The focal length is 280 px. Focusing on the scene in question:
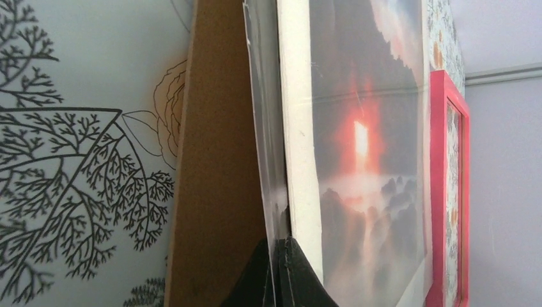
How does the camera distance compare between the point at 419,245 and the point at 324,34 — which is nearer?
the point at 324,34

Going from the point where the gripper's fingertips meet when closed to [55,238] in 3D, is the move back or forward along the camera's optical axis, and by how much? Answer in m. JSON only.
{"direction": "back", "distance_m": 0.031}

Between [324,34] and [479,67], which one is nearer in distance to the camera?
[324,34]

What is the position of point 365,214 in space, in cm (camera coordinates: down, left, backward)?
(4.4, -6.6, -19.5)

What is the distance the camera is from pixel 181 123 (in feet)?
0.288

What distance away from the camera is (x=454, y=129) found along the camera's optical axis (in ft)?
1.839

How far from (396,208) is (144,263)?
0.738ft

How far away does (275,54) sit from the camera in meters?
0.117

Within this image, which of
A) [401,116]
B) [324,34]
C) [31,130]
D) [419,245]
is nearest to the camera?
[31,130]

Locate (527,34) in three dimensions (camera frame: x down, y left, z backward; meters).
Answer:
(-0.245, -0.529, -0.568)

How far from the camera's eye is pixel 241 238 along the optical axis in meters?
0.104

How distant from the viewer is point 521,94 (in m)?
0.681

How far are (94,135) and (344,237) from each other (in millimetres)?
145

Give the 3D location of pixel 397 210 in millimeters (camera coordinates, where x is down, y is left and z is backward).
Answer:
(52, -113, -250)

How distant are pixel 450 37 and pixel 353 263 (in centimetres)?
54.7

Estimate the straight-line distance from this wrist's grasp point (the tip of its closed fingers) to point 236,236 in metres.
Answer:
0.017

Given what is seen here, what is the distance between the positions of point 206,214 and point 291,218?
0.042 metres

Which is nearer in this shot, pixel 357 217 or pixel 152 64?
pixel 152 64

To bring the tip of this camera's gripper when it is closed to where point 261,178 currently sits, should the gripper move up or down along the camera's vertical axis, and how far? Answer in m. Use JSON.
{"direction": "up", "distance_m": 0.024}

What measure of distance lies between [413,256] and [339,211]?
18.2cm

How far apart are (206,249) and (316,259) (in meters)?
0.070

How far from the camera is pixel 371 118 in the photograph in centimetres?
20.4

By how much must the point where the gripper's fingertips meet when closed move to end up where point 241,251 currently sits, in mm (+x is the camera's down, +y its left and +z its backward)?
(2, 13, -8)

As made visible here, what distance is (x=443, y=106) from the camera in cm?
36.1

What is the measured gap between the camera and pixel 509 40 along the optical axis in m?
0.594

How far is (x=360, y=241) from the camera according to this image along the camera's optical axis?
0.188 m

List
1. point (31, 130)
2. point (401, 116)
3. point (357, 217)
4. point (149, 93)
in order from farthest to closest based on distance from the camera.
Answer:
point (401, 116), point (357, 217), point (149, 93), point (31, 130)
